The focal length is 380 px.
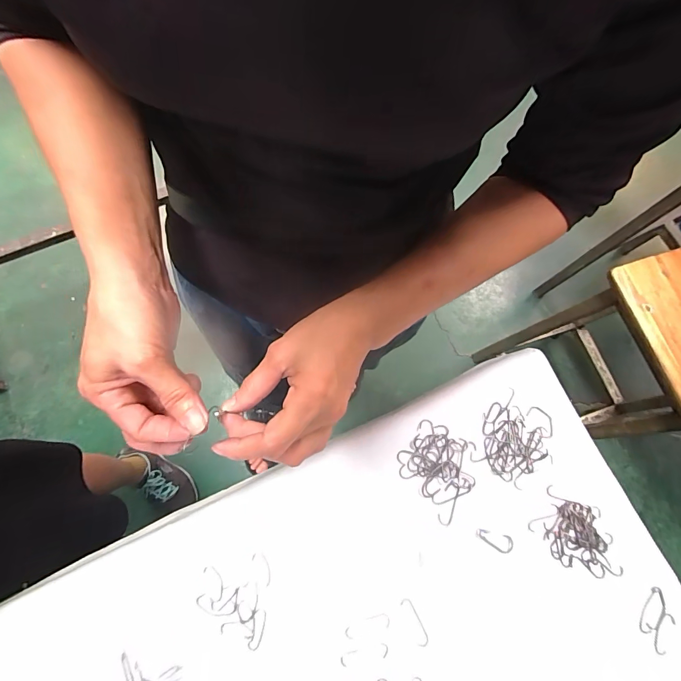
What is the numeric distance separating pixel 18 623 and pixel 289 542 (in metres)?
0.262

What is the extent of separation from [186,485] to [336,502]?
83.8cm

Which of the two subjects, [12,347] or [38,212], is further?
[38,212]

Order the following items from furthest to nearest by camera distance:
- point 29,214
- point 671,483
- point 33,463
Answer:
point 29,214 > point 671,483 > point 33,463

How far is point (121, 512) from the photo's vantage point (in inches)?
26.81

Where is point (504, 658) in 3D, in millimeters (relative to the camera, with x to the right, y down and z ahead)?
(154, 300, 356)

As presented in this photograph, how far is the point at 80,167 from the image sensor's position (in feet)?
0.811

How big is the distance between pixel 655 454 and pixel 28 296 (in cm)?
209.0

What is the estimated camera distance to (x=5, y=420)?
3.739 ft

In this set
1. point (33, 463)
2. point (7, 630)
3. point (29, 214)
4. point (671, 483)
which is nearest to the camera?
point (7, 630)

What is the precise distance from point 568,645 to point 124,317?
482 millimetres

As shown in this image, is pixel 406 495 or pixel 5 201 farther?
pixel 5 201

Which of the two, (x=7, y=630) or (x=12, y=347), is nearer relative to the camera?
(x=7, y=630)

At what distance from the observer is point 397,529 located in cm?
38.1

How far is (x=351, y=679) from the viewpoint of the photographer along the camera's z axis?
35.0 cm

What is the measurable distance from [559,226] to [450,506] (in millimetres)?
281

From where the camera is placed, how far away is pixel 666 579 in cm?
37.0

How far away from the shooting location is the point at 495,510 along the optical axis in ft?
1.256

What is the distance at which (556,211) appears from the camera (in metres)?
0.268

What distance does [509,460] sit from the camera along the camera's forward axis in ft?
1.304

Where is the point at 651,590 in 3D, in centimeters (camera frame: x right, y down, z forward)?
(30.6, 24.6, 37.1)

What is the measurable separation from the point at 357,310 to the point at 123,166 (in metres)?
0.188

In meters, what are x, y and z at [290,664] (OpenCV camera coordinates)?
(-0.046, 0.302, 0.352)
